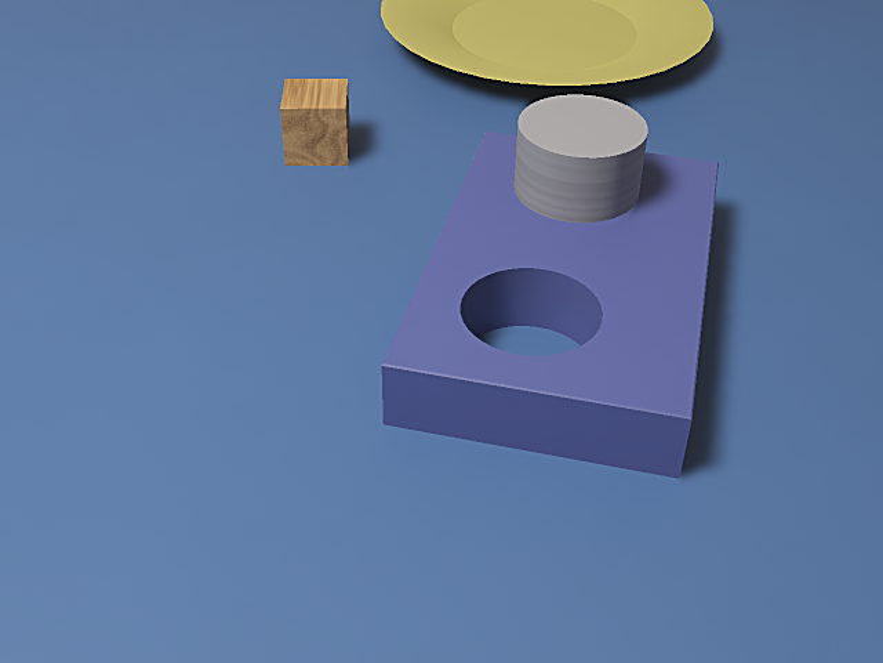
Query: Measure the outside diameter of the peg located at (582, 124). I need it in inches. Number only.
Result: 1.8
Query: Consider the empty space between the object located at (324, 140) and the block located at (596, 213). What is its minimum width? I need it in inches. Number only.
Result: 2.3
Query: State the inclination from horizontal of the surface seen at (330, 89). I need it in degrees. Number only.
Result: 0
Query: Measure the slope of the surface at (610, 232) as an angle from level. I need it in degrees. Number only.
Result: 0
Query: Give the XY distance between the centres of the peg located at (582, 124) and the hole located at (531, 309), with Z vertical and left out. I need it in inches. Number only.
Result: 3.0
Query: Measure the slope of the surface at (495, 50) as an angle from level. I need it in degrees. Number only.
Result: 0
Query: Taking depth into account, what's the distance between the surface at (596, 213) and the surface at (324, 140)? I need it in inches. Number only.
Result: 5.2
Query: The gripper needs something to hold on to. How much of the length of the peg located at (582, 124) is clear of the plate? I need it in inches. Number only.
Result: 1.0
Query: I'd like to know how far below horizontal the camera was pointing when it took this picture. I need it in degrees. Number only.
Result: 39
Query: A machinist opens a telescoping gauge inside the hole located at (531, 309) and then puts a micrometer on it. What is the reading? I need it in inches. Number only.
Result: 1.8
